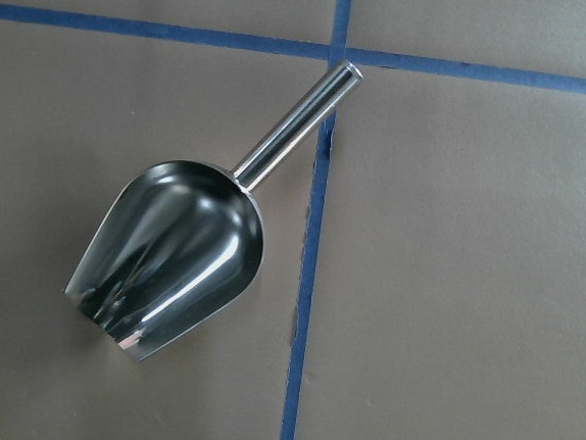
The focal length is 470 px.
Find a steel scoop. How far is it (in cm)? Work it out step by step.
Pixel: (176, 249)
Opposite edges: (98, 324), (355, 67)
Size in the image = sqrt((355 - 98)**2 + (324 - 67)**2) = 363 px
Physical size ~ 23.4 cm
Distance = focal length * physical size / size in the image = 470 * 23.4 / 363 = 30.3 cm
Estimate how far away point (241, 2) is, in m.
0.318
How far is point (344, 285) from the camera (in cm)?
33.7
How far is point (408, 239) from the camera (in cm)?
33.5
